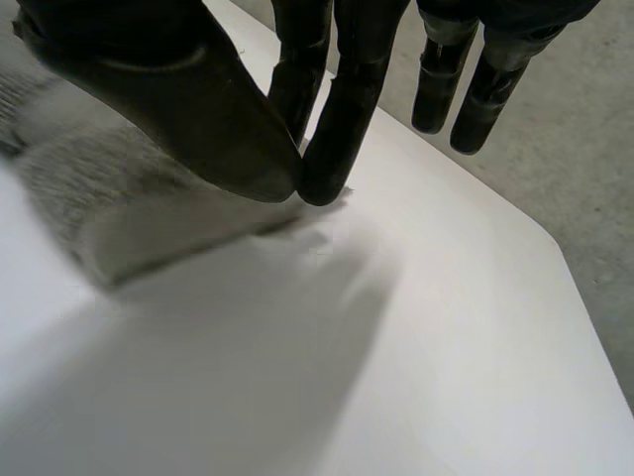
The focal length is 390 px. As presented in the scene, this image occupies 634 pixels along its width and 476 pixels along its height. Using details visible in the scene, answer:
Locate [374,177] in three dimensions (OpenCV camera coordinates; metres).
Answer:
(0.058, -0.055, 0.370)

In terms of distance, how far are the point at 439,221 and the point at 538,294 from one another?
0.120 meters

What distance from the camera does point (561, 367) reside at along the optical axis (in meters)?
0.290

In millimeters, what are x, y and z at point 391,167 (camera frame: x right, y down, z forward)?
(85, -73, 424)

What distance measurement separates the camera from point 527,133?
579mm

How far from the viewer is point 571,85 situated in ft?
1.764

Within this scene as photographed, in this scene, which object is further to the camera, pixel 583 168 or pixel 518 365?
pixel 583 168

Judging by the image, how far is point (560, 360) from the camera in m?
0.296

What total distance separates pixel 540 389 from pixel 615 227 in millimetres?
461

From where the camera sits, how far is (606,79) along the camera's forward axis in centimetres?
52.1

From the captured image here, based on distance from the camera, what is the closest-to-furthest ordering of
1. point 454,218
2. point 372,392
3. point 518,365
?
point 372,392
point 518,365
point 454,218

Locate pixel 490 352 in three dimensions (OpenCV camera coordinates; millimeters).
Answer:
(113, 75, 248)

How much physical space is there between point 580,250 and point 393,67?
1.348 ft

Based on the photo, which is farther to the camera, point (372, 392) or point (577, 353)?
point (577, 353)

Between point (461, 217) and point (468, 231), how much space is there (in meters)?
0.029

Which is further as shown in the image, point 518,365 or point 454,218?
point 454,218

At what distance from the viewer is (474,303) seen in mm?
281

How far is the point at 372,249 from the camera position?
0.848 ft

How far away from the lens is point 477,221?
445 mm

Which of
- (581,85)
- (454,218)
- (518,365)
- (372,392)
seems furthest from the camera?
(581,85)

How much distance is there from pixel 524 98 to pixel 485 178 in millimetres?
127

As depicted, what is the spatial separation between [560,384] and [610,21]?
0.490m

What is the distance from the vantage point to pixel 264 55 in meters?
0.504
